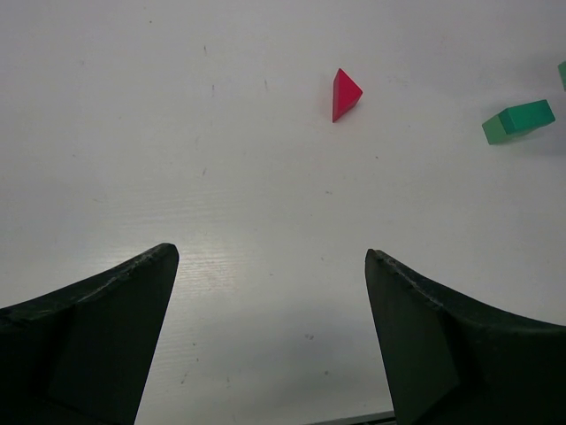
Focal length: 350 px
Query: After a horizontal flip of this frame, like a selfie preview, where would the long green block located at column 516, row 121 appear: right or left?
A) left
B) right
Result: A)
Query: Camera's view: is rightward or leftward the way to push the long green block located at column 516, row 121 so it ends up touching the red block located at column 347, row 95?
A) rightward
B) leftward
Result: B)
